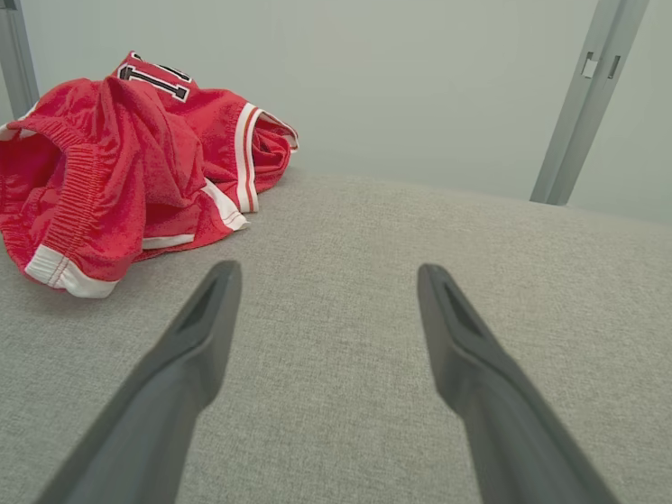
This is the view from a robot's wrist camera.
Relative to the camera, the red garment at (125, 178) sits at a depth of 26 cm.
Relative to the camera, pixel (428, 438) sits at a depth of 22 cm.
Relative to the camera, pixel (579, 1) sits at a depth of 66 cm.
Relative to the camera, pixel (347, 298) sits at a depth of 30 cm.
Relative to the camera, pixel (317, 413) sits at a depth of 23 cm.
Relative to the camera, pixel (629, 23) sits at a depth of 67 cm.
